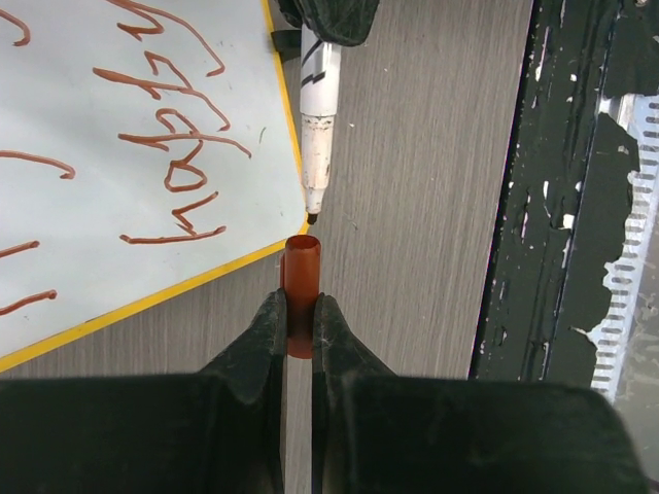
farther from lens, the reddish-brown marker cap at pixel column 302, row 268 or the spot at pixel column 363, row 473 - The reddish-brown marker cap at pixel column 302, row 268
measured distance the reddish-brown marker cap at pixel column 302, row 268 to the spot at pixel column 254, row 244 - 6.7 inches
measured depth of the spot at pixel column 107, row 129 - 8.7 inches
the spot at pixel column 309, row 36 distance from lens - 4.2 inches
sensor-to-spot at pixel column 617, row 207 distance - 14.9 inches
